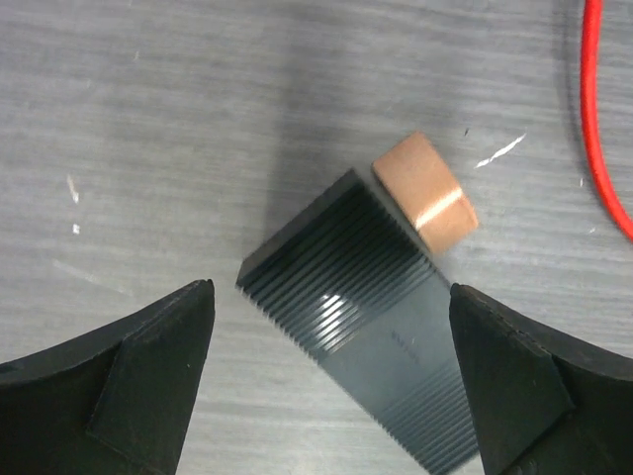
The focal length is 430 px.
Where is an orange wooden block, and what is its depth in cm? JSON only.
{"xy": [415, 175], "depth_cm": 17.7}
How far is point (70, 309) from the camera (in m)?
0.20
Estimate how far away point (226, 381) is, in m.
0.21
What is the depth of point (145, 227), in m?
0.19
